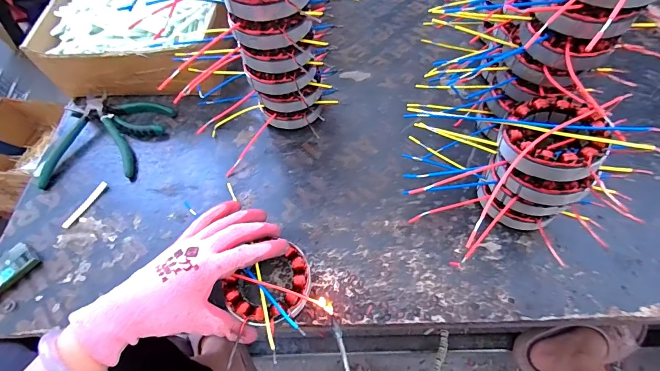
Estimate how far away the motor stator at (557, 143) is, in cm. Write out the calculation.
Edge pixels: (498, 138), (608, 138)
Physical size ~ 10.0 cm
Size in pixels = 608 - 498 = 110 px
Focal length ~ 360 px
Distance from the camera = focal length * physical size / size in pixels = 360 * 10.0 / 110 = 32.7 cm
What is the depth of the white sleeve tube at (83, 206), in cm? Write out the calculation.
Edge pixels: (107, 182), (63, 229)
Physical size ~ 7.9 cm
Size in pixels = sqrt((107 - 63)**2 + (229 - 182)**2) = 64 px
Distance from the camera = focal length * physical size / size in pixels = 360 * 7.9 / 64 = 44.4 cm
